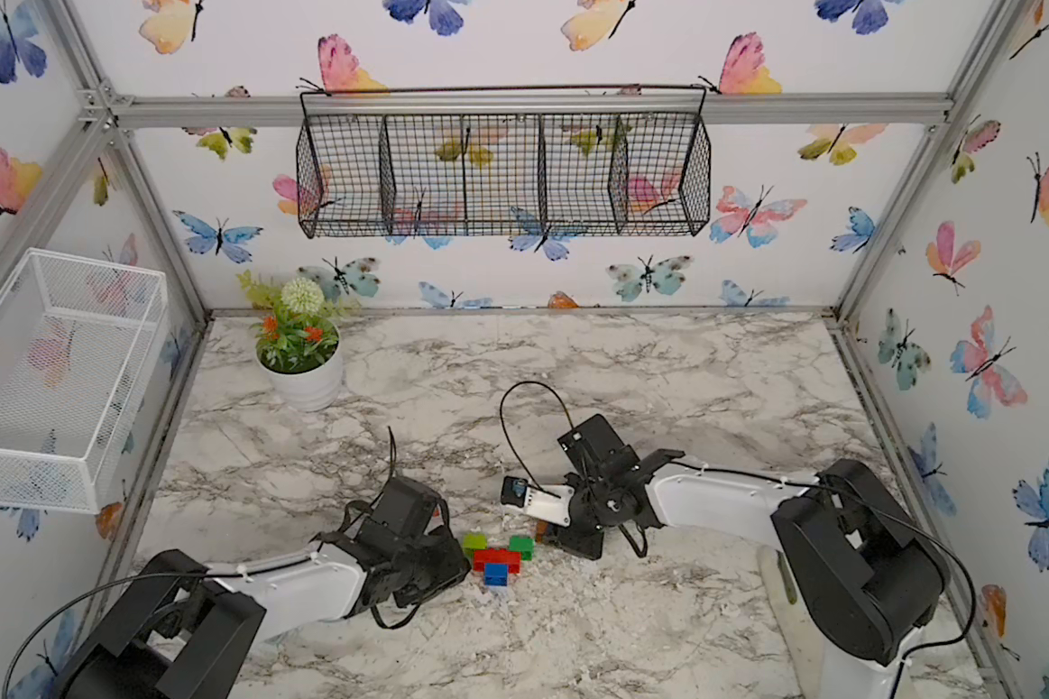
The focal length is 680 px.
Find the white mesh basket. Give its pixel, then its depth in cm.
(50, 383), 88.4 cm
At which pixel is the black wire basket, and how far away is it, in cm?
(513, 159), 99.0 cm
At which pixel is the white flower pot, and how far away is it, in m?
(308, 389), 1.046 m
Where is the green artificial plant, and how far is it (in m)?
(297, 330), 0.988 m
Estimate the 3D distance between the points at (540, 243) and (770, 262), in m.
0.40
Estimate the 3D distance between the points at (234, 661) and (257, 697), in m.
0.42
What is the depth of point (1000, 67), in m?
0.89
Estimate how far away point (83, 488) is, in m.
0.65
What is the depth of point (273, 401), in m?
1.11
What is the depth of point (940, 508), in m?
1.02
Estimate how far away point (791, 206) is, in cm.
111.4
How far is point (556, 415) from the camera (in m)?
1.09
